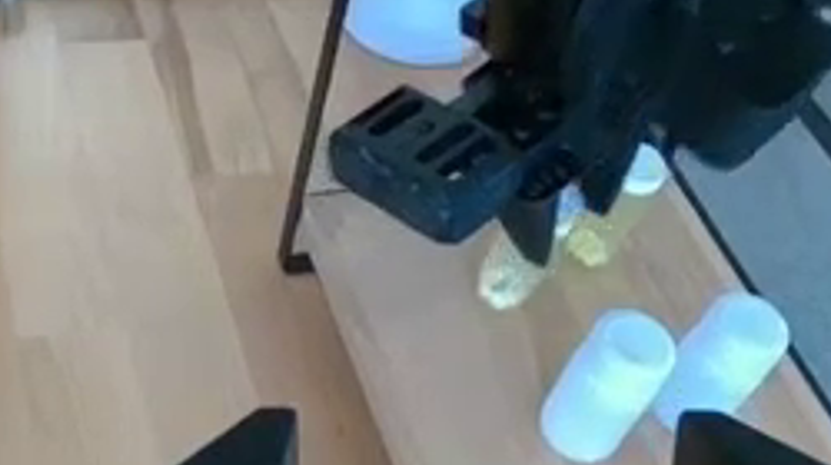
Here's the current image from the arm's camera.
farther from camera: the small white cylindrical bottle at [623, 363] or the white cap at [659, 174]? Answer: The white cap
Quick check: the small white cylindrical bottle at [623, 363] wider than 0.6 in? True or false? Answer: True
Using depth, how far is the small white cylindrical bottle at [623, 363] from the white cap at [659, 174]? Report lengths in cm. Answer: 10.6 cm
